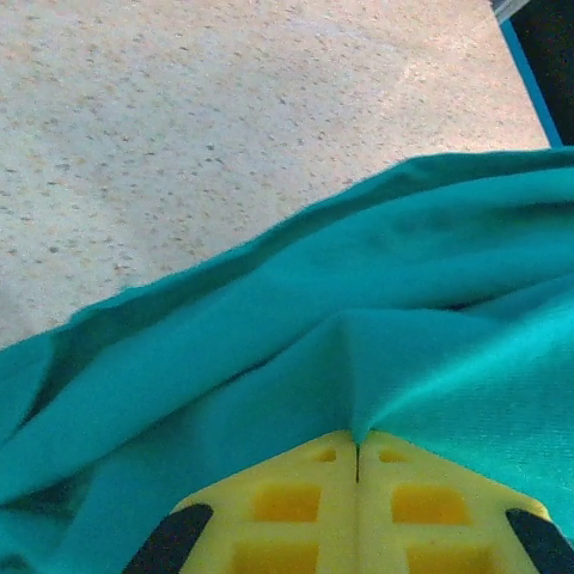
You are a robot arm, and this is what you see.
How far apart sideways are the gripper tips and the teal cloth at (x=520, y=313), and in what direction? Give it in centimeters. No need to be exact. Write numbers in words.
right by three centimetres

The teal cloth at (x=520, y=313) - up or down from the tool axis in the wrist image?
up

